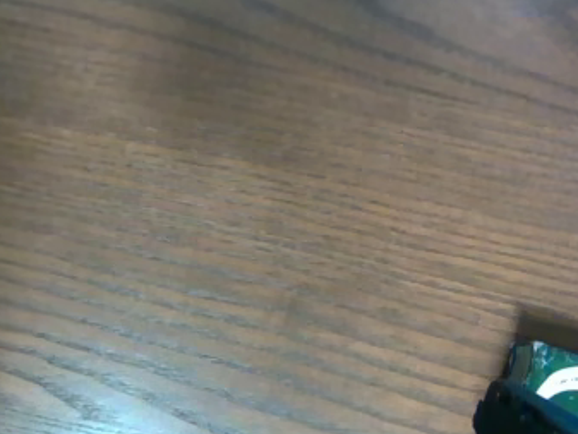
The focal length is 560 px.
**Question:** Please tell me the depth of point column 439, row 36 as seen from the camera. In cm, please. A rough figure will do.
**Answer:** 30 cm

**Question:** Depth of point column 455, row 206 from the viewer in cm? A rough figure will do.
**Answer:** 30 cm

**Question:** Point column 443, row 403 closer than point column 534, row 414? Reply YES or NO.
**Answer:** NO

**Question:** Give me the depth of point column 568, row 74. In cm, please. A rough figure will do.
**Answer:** 31 cm

